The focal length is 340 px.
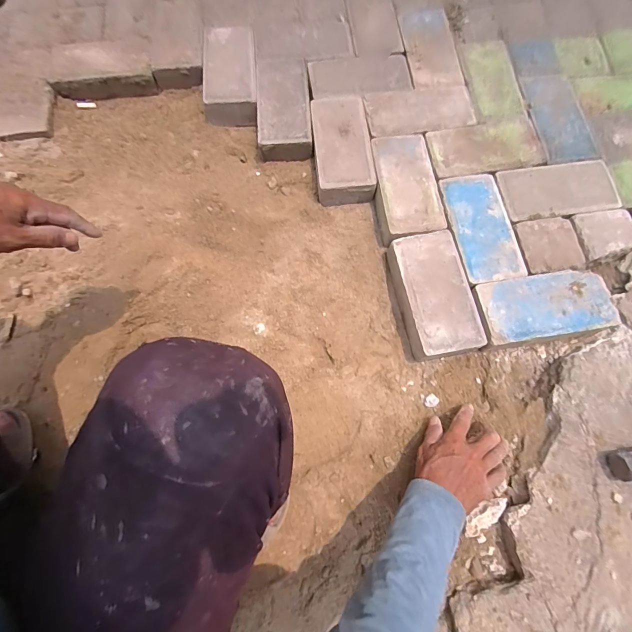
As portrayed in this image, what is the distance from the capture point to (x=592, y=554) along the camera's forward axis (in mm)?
460

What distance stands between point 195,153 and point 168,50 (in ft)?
0.78

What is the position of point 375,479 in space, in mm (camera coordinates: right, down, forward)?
(94, 259, 540)

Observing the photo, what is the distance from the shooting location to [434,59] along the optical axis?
71.4 cm

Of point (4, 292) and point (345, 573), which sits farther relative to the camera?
point (4, 292)

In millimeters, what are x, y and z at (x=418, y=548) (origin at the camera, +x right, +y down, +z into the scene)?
(113, 256, 376)

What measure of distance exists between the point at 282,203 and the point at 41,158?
1.667 feet

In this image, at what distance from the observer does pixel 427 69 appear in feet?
2.34

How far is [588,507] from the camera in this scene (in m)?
0.48

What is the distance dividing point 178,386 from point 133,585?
11.5cm

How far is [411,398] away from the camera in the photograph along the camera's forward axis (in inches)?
22.84

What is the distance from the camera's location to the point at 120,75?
698 millimetres

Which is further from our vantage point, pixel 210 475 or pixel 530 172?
pixel 530 172

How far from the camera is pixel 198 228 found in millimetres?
648

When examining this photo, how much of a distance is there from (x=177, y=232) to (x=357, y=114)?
0.42 m

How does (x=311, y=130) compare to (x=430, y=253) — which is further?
(x=311, y=130)

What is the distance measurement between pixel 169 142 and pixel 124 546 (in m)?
0.73

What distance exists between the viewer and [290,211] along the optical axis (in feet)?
2.21

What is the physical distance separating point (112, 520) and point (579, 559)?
0.58 meters

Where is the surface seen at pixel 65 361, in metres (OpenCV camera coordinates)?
(-0.425, 0.078, 0.579)

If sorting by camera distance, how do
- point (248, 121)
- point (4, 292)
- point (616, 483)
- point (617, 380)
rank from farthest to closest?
point (248, 121)
point (4, 292)
point (617, 380)
point (616, 483)

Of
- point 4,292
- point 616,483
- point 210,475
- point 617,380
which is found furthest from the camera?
point 4,292

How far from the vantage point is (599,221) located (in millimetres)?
598
